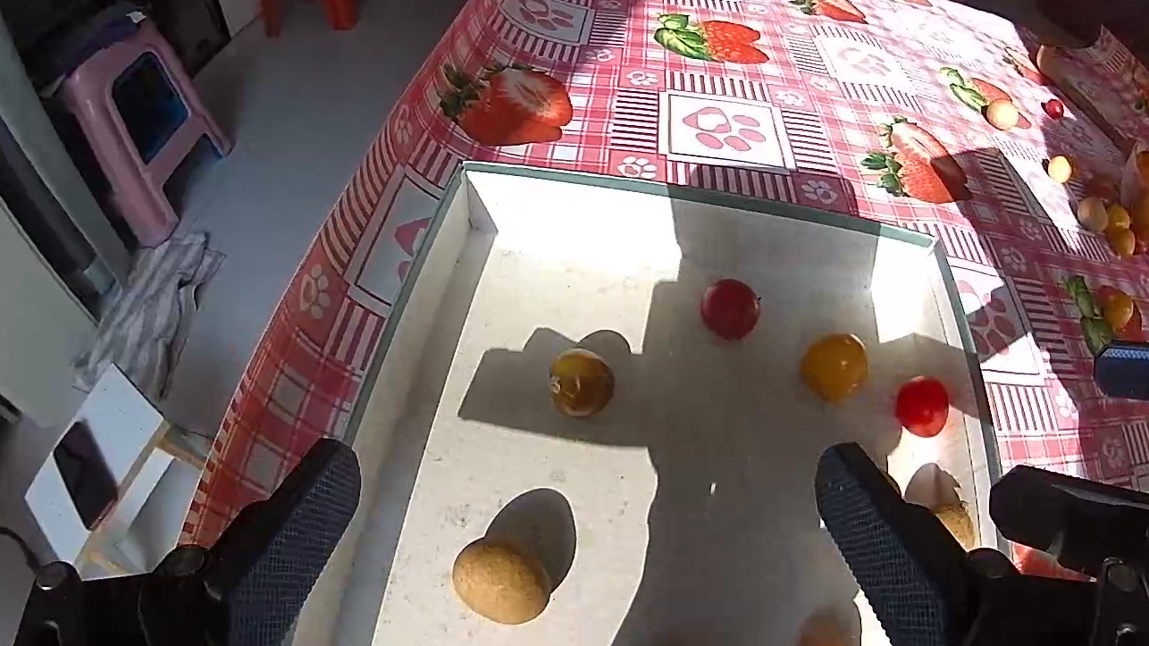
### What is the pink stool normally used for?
It is normally used for sitting on.

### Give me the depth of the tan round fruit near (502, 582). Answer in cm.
12.7

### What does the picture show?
A gripper is over a shallow white box holding small round fruits on a table with a patterned cloth.

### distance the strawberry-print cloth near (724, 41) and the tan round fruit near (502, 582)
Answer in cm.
37.6

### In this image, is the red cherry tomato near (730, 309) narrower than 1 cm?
No.

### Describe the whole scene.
A shallow white box with a green rim sits on a red and white checked tablecloth printed with strawberries and paw prints. Small red, yellow and tan round items lie in the box and at the far right of the table, with dark gripper fingers in front. On the floor to the left are a pink stool, a striped cloth and a small white stand with a dark phone-like object on it.

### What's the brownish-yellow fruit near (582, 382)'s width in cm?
2.1

